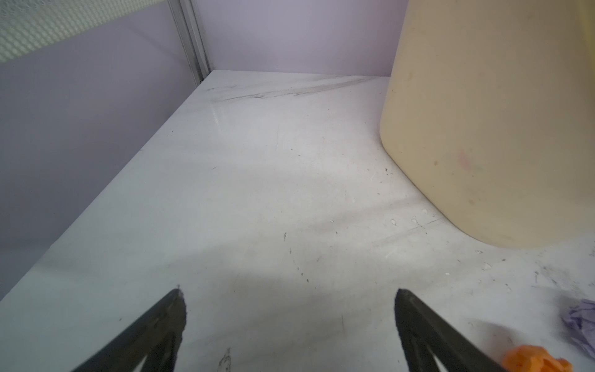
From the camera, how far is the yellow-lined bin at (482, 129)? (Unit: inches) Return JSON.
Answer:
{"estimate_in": 5.0}
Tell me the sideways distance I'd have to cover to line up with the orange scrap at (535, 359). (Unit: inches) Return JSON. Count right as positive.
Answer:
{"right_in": 4.9}
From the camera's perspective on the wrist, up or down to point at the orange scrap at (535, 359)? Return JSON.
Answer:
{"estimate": "down"}
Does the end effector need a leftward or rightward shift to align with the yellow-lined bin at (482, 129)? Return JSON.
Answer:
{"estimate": "right"}
